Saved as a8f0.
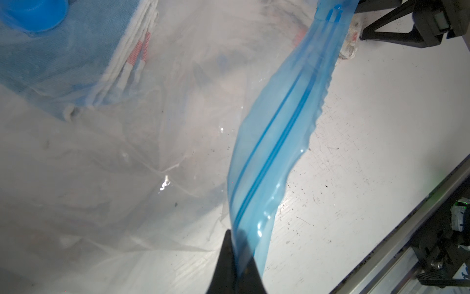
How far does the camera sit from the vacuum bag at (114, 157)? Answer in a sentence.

The z-distance from the camera to the vacuum bag at (114, 157) is 167 mm.

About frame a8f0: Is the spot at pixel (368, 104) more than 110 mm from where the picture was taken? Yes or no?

Yes

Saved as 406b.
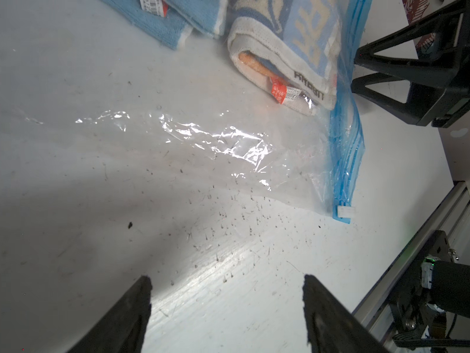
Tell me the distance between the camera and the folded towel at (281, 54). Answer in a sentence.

The folded towel at (281, 54) has a depth from the camera of 173 mm.

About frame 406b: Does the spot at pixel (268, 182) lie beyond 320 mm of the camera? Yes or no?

No

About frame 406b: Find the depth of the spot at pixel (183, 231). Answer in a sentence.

The range from the camera to the spot at pixel (183, 231) is 148 mm.

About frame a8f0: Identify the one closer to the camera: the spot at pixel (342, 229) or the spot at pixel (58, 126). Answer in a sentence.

Between the spot at pixel (342, 229) and the spot at pixel (58, 126), the one that comes first in depth is the spot at pixel (58, 126).

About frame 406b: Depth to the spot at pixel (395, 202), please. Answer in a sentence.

The image puts the spot at pixel (395, 202) at a depth of 314 mm.

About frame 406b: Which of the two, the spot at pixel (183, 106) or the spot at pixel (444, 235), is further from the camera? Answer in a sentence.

Comparing the spot at pixel (444, 235) and the spot at pixel (183, 106), the more distant object is the spot at pixel (444, 235).

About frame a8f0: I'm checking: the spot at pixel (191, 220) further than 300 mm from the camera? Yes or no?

No

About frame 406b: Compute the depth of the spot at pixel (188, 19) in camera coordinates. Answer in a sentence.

Seen from the camera, the spot at pixel (188, 19) lies at a depth of 147 mm.

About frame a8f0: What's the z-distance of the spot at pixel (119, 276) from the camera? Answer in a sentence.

From where the picture was taken, the spot at pixel (119, 276) is about 156 mm away.

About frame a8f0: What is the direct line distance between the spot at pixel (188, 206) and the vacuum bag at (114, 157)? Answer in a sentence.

From the spot at pixel (188, 206) to the vacuum bag at (114, 157) it is 87 mm.

